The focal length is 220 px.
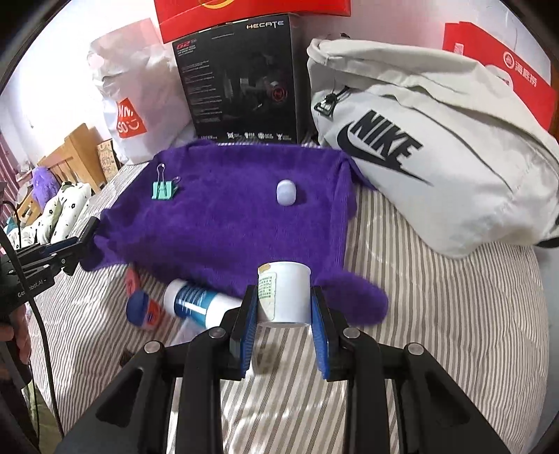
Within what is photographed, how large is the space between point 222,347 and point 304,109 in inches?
14.12

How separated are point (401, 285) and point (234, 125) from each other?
1.194 ft

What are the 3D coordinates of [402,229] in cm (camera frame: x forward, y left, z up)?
(22.8, -14.0, 1.0)

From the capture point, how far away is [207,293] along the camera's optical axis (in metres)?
0.169

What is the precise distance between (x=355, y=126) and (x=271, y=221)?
0.512 feet

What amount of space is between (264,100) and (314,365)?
360mm

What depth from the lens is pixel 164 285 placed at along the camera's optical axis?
0.211m

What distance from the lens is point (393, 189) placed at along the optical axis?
8.57 inches

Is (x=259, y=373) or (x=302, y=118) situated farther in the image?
(x=302, y=118)

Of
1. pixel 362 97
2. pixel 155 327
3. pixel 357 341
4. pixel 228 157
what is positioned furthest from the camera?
pixel 228 157

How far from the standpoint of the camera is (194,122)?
357 millimetres

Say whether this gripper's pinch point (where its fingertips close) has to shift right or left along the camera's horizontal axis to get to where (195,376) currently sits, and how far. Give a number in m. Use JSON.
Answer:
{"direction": "left", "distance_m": 0.027}

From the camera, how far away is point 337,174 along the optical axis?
257 millimetres

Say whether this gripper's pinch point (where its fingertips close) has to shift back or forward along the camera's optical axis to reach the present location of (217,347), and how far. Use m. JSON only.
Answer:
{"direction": "back", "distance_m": 0.063}

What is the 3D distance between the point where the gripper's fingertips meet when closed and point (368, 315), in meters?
0.084

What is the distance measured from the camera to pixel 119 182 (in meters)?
0.367

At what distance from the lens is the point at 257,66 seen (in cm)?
24.8

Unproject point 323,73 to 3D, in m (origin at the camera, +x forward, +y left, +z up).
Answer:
(0.229, -0.054, 0.225)

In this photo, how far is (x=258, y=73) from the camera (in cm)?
25.6

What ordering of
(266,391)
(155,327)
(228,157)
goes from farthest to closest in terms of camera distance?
(228,157) → (155,327) → (266,391)

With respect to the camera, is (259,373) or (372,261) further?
(372,261)

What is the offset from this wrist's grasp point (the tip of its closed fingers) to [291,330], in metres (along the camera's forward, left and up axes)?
(0.046, -0.005, -0.044)

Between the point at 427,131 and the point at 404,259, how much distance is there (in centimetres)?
13.7

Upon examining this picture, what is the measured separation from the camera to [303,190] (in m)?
0.272

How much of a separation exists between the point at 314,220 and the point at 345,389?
0.176 meters

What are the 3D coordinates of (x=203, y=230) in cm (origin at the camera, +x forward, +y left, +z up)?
(24.7, 9.7, 0.9)

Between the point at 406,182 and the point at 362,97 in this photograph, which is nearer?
the point at 406,182
